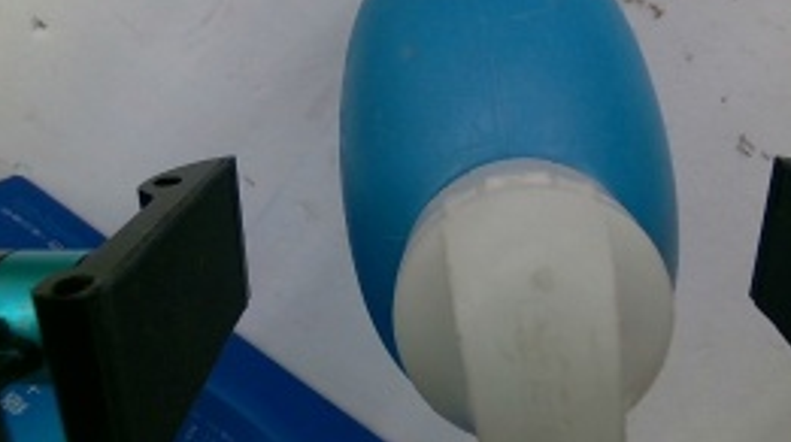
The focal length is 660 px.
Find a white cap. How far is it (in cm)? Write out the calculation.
Location: (534, 292)
Edges: (438, 198), (623, 423)
Span in the image = √((623 − 438)² + (423 − 198)²) = 291 px
Real span ≈ 3.1 cm
Distance = focal length × real span ÷ span in the image = 660 × 3.1 ÷ 291 = 7.0 cm
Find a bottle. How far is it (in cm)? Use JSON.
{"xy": [507, 174], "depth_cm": 7.8}
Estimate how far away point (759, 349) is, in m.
0.284
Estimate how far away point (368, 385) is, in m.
0.292
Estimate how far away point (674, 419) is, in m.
0.293
